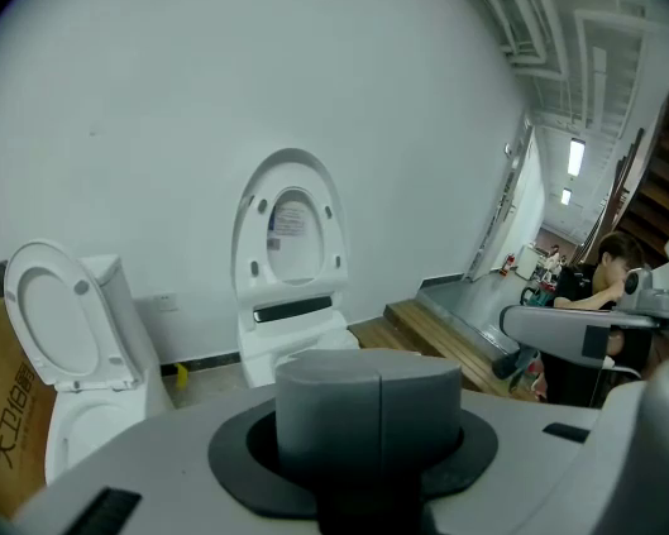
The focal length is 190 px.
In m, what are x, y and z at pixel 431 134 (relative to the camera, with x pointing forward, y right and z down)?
(0.874, 0.521, -0.752)

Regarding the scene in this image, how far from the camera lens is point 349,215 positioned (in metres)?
0.883

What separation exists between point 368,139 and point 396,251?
660 millimetres

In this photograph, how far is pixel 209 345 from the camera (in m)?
0.797

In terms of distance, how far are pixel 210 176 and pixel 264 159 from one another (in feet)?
0.658

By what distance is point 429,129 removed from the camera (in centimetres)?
85.0

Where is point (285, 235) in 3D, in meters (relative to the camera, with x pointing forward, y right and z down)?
(0.650, -0.169, -0.109)

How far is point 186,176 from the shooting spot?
0.502m

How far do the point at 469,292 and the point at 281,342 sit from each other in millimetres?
1913

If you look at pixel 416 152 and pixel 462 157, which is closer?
pixel 416 152

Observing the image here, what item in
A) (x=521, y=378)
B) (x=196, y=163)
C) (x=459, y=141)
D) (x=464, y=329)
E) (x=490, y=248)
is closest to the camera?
(x=196, y=163)

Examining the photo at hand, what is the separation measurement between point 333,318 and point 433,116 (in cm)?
116.6

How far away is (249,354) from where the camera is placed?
0.544 meters

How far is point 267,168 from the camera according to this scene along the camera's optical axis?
550mm

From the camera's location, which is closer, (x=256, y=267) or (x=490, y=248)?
(x=256, y=267)

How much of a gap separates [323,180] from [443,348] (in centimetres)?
116.4

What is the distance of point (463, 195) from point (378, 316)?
1.165 meters

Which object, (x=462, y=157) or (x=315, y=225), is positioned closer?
(x=315, y=225)

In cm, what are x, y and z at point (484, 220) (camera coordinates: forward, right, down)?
(162.3, 154.4, -51.6)

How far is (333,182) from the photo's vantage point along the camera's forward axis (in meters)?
0.657

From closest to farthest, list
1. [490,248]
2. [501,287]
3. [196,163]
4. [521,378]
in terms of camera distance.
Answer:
[196,163], [521,378], [490,248], [501,287]

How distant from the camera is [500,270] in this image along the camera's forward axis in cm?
285.2

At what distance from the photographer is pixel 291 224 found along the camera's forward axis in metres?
0.654
